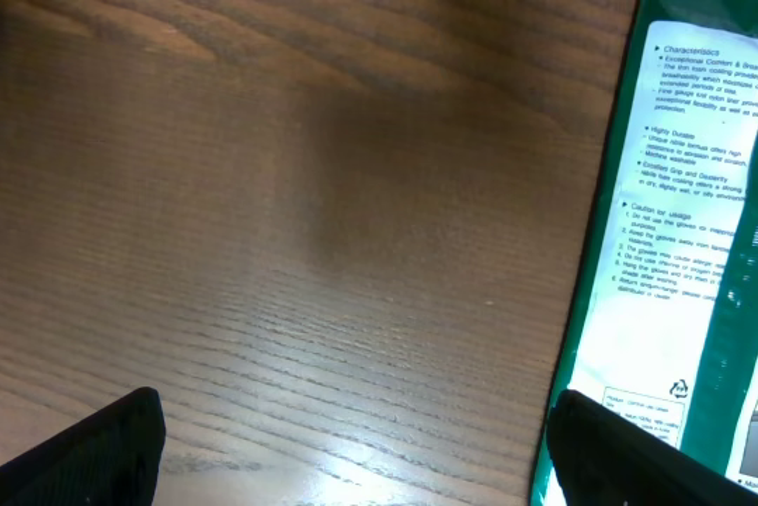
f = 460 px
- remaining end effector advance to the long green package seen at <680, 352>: 8.3 centimeters
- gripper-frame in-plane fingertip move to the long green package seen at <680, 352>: right 13.9 centimeters, down 4.9 centimeters
